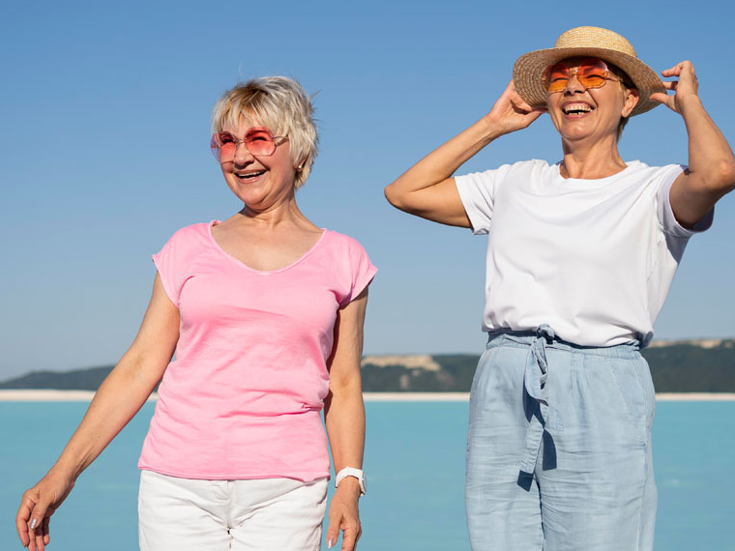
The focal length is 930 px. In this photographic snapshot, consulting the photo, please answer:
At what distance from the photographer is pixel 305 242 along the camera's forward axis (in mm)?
2217

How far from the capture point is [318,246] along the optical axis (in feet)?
7.20

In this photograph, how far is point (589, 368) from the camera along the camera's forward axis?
207 centimetres

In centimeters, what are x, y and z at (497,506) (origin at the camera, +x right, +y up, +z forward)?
(29, -52, 211)

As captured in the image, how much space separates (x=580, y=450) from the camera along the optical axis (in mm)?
2041

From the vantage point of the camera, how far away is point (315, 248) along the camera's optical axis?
219 cm

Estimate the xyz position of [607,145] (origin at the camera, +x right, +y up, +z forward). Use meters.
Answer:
(0.60, 0.33, 2.32)

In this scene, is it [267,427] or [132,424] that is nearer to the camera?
[267,427]

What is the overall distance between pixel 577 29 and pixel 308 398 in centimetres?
118

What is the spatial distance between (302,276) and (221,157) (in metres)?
0.36

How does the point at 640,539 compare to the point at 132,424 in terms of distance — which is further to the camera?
the point at 132,424

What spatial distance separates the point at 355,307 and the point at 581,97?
768 mm

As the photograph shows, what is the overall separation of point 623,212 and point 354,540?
961 mm

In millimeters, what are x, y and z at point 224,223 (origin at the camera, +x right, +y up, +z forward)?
(-346, 126, 2279)

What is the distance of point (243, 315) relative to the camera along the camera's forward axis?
2051mm

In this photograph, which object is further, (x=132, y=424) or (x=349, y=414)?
(x=132, y=424)

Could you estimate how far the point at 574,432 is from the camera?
205 centimetres

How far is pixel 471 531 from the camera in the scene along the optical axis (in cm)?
215

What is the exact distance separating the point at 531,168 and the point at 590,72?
0.28m

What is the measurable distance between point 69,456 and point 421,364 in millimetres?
32863

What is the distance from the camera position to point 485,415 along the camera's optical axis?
2.15 meters
